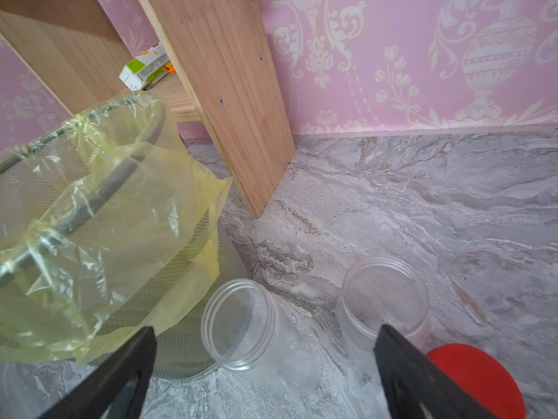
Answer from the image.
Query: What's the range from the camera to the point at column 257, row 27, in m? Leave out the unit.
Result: 0.373
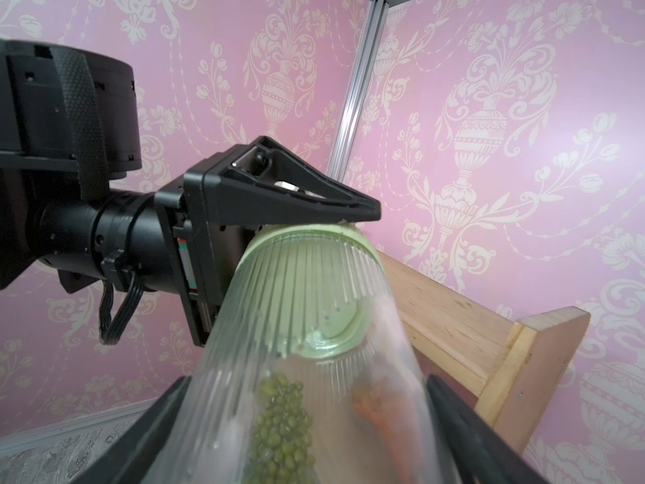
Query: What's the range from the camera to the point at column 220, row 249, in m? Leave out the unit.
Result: 0.129
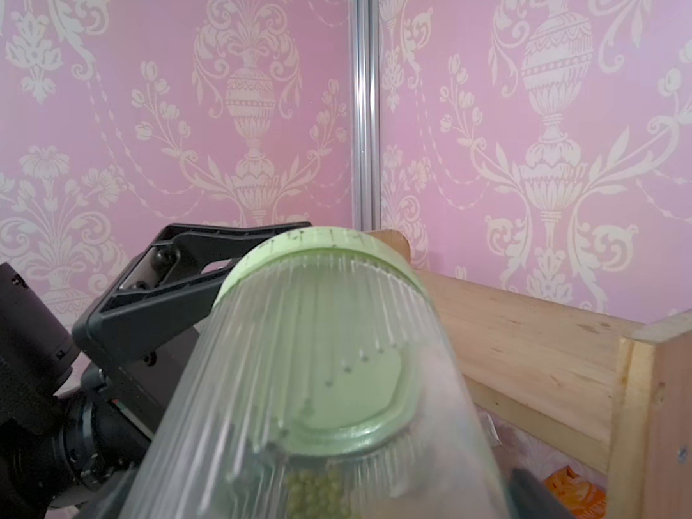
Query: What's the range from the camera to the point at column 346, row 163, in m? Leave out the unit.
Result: 0.761
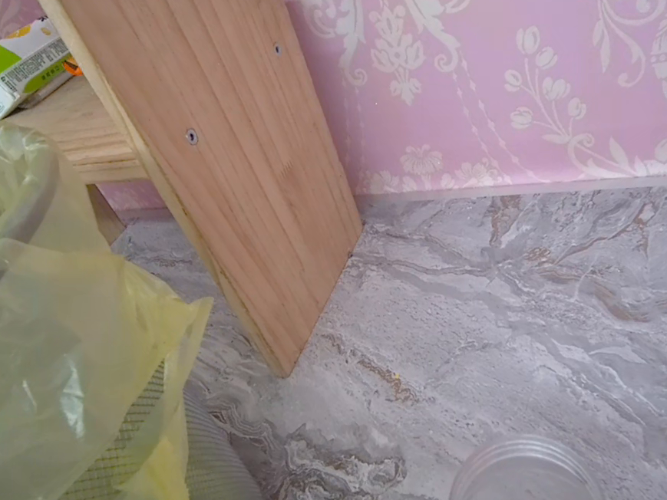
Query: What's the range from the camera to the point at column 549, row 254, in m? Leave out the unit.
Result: 0.463
